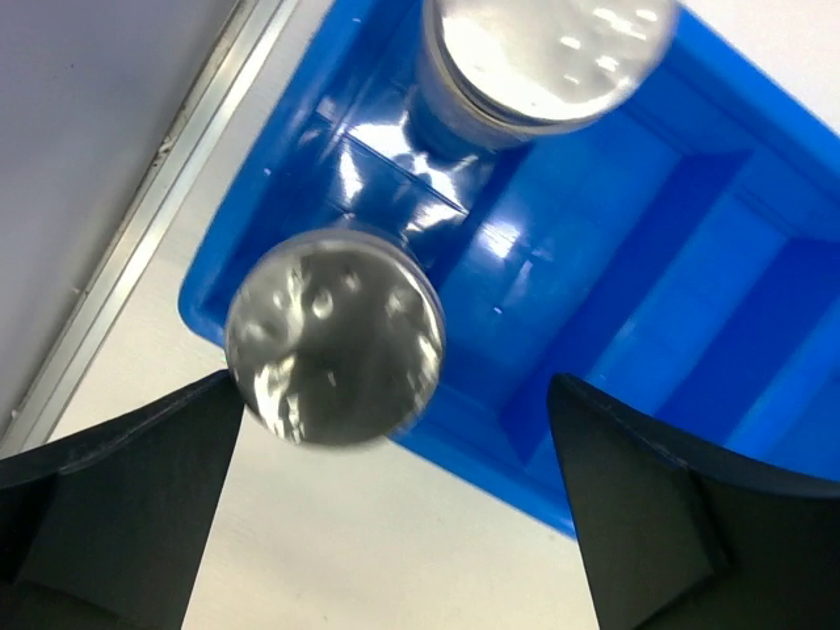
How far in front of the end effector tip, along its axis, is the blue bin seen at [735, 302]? 4.6 inches
